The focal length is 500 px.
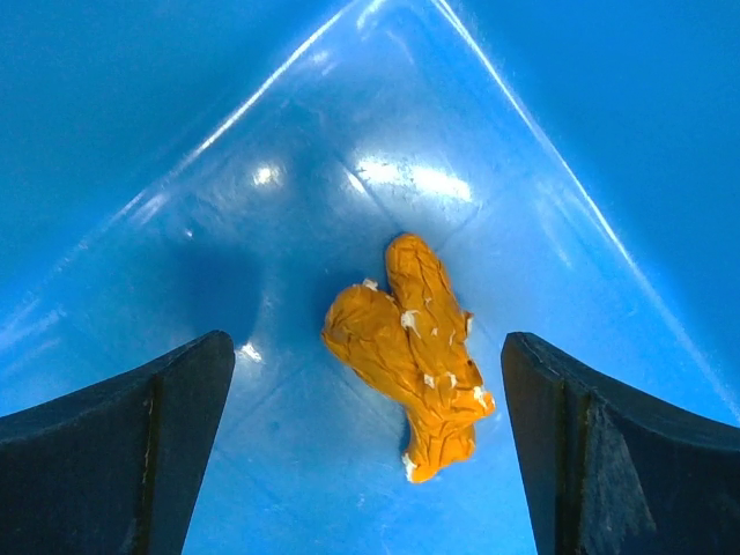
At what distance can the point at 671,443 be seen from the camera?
0.061 meters

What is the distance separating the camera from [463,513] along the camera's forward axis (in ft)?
0.713

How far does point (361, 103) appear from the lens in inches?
6.95

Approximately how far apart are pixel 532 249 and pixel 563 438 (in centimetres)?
11.0

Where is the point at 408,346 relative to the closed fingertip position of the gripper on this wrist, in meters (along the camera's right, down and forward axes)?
(0.014, 0.005, 0.021)

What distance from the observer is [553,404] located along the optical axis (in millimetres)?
102

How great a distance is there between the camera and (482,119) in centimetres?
18.2

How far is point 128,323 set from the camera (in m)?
0.185

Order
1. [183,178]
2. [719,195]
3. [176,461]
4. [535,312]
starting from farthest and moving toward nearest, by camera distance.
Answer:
1. [535,312]
2. [183,178]
3. [719,195]
4. [176,461]

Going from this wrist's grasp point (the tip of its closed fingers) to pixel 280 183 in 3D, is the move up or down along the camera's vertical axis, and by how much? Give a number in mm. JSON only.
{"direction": "up", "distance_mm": 52}

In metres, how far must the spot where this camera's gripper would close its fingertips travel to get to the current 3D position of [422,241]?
0.050

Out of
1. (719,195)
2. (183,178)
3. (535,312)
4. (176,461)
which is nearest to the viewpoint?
(176,461)

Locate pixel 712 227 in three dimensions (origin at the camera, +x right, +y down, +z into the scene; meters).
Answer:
(0.113, -0.017, 0.158)

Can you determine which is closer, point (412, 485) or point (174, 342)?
point (174, 342)

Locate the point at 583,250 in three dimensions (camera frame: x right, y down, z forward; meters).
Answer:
(0.085, -0.011, 0.196)

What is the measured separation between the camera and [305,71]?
0.173 meters

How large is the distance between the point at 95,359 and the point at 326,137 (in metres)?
0.117

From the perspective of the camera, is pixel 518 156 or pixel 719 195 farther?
pixel 518 156

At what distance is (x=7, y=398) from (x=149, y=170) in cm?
10.0

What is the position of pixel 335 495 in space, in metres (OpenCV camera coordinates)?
(-0.014, 0.091, 0.209)

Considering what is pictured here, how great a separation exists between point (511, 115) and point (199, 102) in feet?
0.357

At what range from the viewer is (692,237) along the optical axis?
0.170 metres

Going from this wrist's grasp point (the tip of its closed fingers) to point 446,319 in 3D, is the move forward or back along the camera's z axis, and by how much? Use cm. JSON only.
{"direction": "forward", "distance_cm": 2.4}

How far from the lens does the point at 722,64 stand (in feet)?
0.385

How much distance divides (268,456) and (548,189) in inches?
6.01

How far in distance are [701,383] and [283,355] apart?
183 millimetres

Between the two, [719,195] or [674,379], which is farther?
[674,379]
